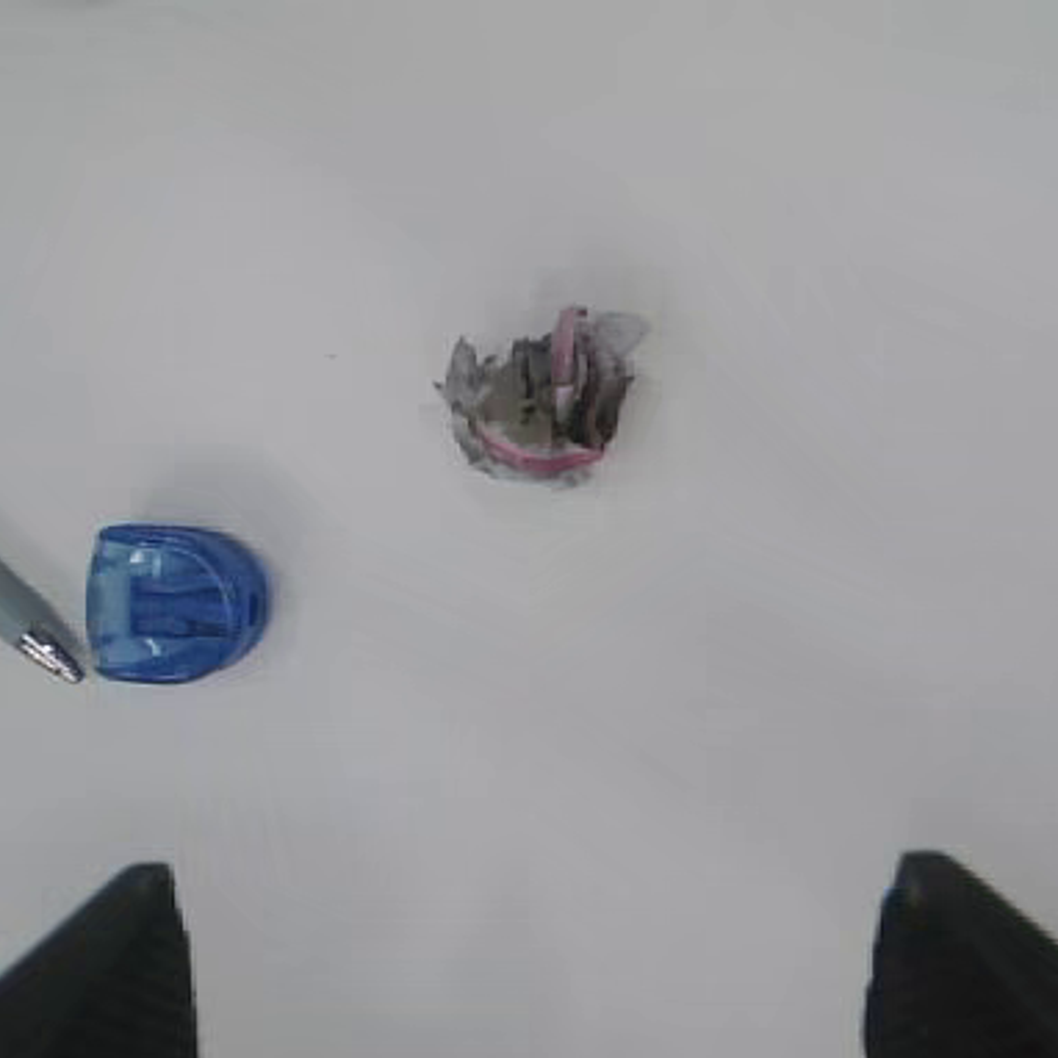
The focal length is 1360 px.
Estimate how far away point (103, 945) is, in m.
0.100
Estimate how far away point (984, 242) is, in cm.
29.5
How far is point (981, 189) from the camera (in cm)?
29.4
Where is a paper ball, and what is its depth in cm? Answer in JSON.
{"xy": [544, 397], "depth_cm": 28.5}
